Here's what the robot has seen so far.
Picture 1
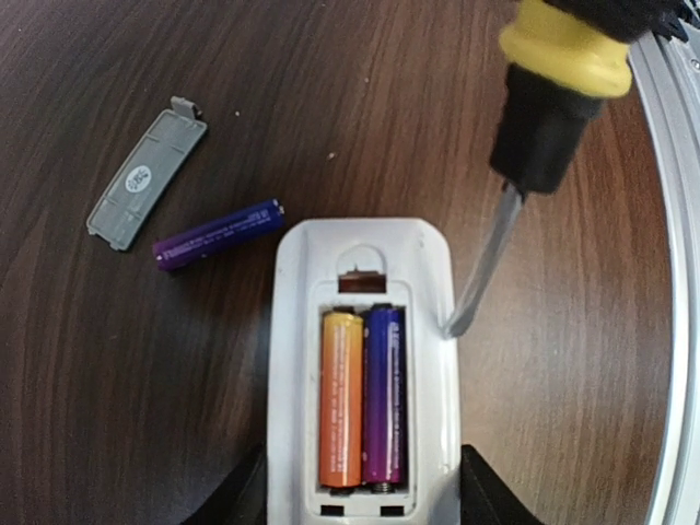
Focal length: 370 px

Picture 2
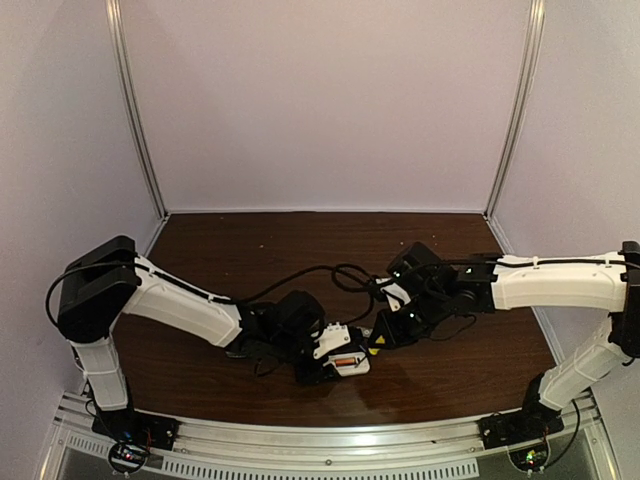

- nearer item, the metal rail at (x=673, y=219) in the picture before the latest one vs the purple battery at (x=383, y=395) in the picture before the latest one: the purple battery
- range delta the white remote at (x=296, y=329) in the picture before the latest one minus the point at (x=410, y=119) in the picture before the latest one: -3.9 centimetres
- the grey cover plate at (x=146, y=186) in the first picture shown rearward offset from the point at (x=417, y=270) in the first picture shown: 2.0 centimetres
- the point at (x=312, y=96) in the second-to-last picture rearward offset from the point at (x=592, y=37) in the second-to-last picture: 10.0 centimetres
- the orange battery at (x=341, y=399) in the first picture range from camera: 8.4 centimetres
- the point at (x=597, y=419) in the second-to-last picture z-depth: 10.8 centimetres
